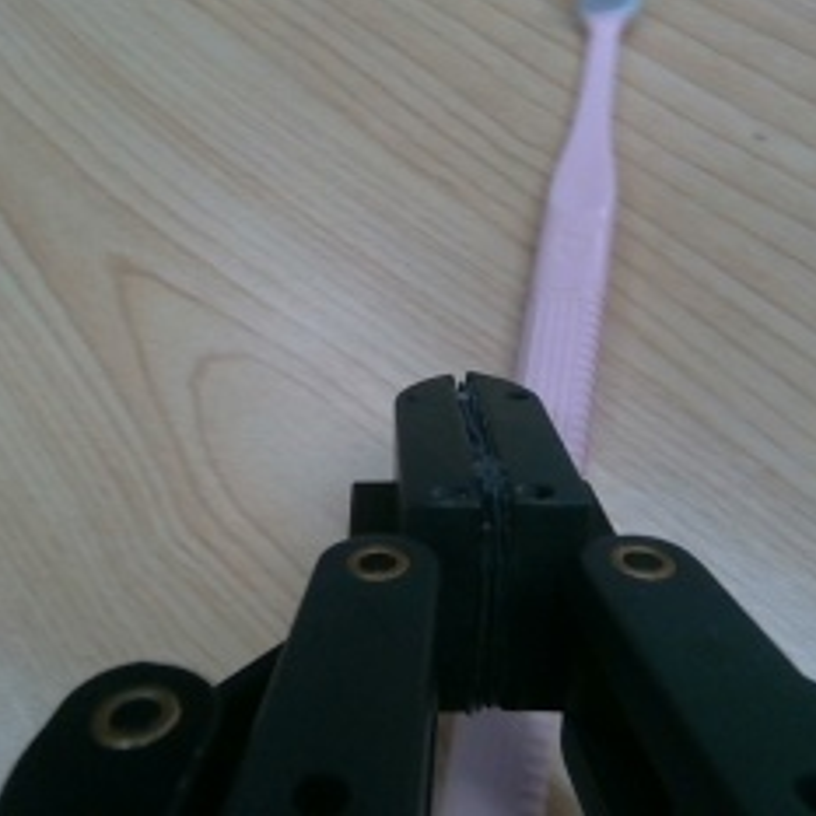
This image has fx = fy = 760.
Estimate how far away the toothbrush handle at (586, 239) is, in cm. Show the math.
Actual size: about 1.3 cm
Edges: (541, 234), (611, 243)
Apparent size = sqrt((611 - 541)^2 + (243 - 234)^2) = 71 px
Depth = focal length * actual size / apparent size = 760 * 1.3 / 71 = 13.9 cm
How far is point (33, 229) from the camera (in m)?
0.156
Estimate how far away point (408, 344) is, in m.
0.134
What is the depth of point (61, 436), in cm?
13.2
